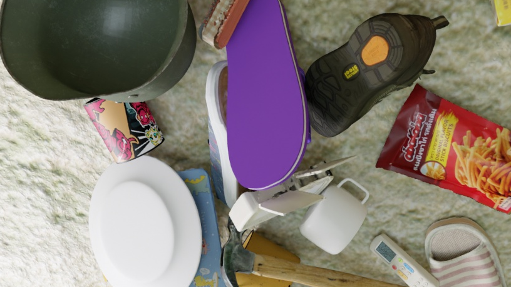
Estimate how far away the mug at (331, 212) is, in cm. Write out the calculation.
Opposite edges: (359, 183), (315, 244)
Actual size across the line of sight ≈ 11.3 cm
Apparent size = √((359 - 315)² + (244 - 183)²) = 75 px
Focal length ≈ 570 px
Distance from the camera = focal length × actual size / apparent size = 570 × 11.3 / 75 = 85.9 cm
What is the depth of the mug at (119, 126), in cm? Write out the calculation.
Opposite edges: (94, 98), (129, 160)
Actual size across the line of sight ≈ 10.9 cm
Apparent size = √((129 - 94)² + (160 - 98)²) = 71 px
Distance from the camera = focal length × actual size / apparent size = 570 × 10.9 / 71 = 87.5 cm
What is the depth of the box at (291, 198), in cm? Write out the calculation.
Opposite edges: (230, 208), (353, 157)
Actual size across the line of sight ≈ 18.3 cm
Apparent size = √((353 - 230)² + (208 - 157)²) = 133 px
Distance from the camera = focal length × actual size / apparent size = 570 × 18.3 / 133 = 78.4 cm
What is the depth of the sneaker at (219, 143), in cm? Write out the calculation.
Opposite edges: (211, 68), (232, 205)
Actual size across the line of sight ≈ 20.8 cm
Apparent size = √((232 - 211)² + (205 - 68)²) = 139 px
Distance from the camera = focal length × actual size / apparent size = 570 × 20.8 / 139 = 85.3 cm
